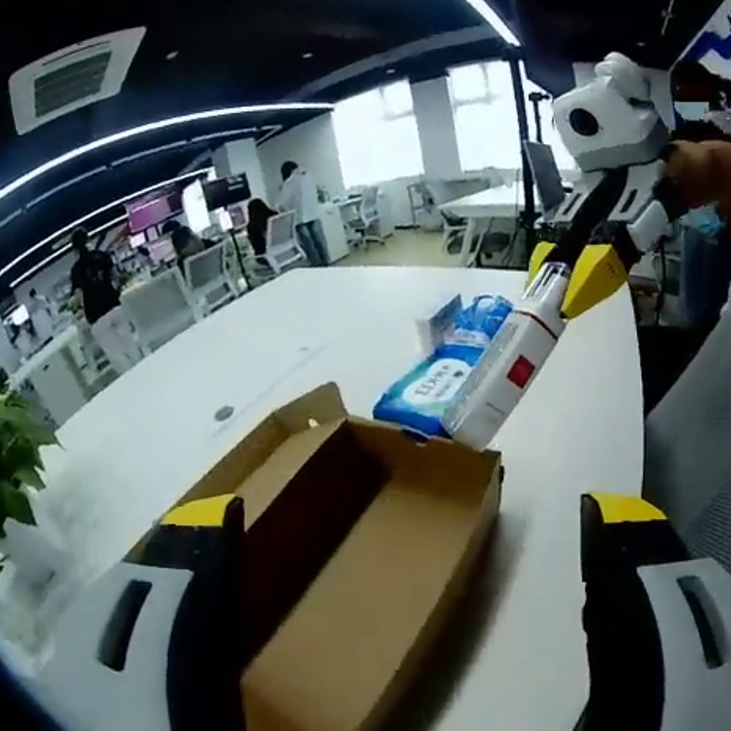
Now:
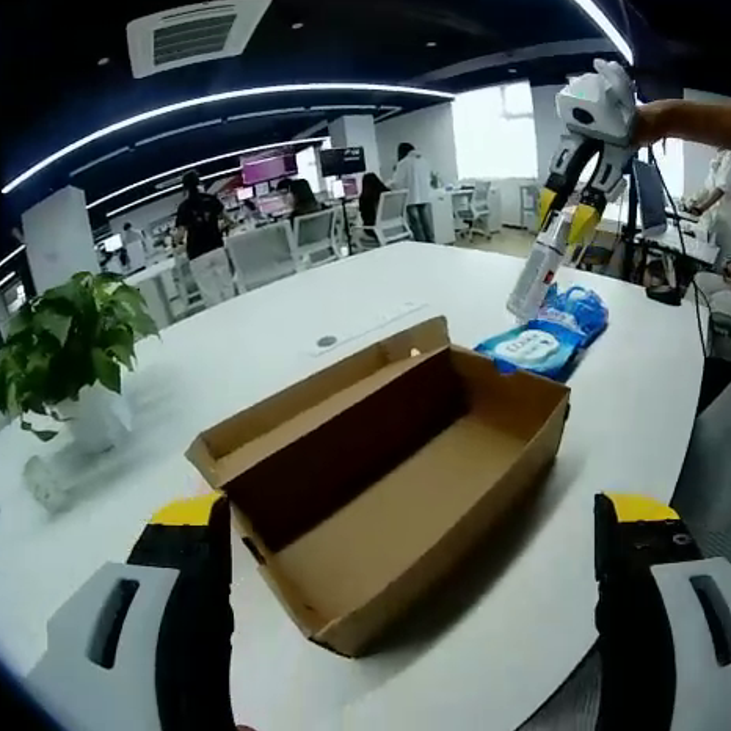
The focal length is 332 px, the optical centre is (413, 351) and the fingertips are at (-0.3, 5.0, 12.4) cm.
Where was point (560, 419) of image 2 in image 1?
[497, 481]
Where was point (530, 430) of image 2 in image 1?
[472, 499]
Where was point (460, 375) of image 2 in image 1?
[370, 445]
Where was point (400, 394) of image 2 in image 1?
[311, 476]
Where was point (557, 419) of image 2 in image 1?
[495, 482]
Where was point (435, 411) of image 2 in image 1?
[355, 486]
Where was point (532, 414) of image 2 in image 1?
[465, 480]
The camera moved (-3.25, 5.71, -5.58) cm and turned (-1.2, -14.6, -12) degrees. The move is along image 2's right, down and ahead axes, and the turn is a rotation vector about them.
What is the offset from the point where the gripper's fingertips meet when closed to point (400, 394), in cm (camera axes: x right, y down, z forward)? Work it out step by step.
Same point in image 1: (311, 476)
Lens distortion: too large to triangulate
Estimated depth ≈ 34.3 cm
Right of the camera = (x − centre x) × depth ÷ focal length = (400 − 413) × 34.3 ÷ 332 = -1.3 cm
Down from the camera = (y − centre y) × depth ÷ focal length = (394 − 351) × 34.3 ÷ 332 = 4.4 cm
From the fingertips = (right, down, depth) − fingertips = (-1.3, 4.4, 34.3) − (-0.3, 5.0, 12.4) = (-1.0, -0.6, 21.9) cm
Would closing now pinch that exact spot? no
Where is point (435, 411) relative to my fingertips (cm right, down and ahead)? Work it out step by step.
Same point in image 1: (355, 486)
Lens distortion: too large to triangulate
Estimated depth ≈ 38.6 cm
Right of the camera = (x − centre x) × depth ÷ focal length = (435 − 413) × 38.6 ÷ 332 = 2.6 cm
Down from the camera = (y − centre y) × depth ÷ focal length = (411 − 351) × 38.6 ÷ 332 = 7.0 cm
From the fingertips = (right, down, depth) − fingertips = (2.6, 7.0, 38.6) − (-0.3, 5.0, 12.4) = (2.9, 2.0, 26.2) cm
Would closing now pinch that exact spot? no
